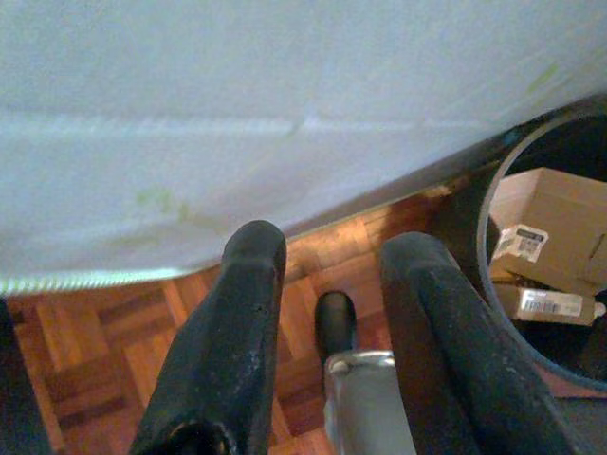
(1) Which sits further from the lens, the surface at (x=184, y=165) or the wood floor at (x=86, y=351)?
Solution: The wood floor at (x=86, y=351).
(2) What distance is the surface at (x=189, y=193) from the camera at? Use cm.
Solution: 20.7 cm.
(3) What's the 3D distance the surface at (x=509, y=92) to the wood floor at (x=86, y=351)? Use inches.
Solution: 28.5 in.
